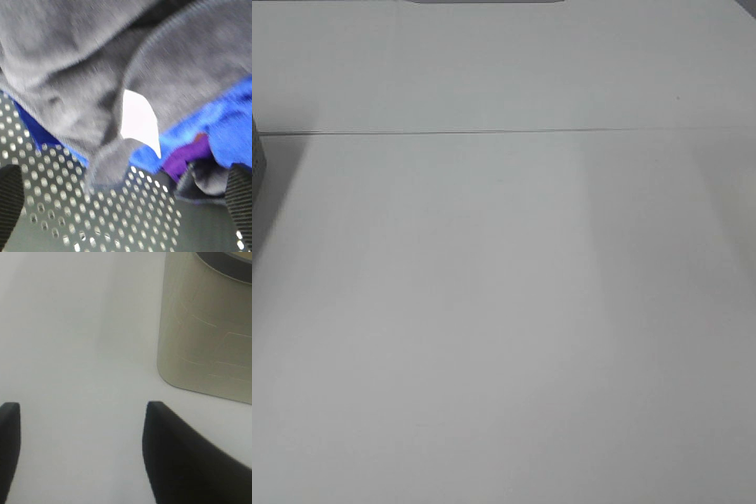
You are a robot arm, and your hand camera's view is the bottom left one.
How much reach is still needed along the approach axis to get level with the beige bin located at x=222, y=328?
The beige bin located at x=222, y=328: 19.7 centimeters.

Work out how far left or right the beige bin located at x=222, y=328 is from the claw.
For the beige bin located at x=222, y=328: 14.3 centimeters to the right.

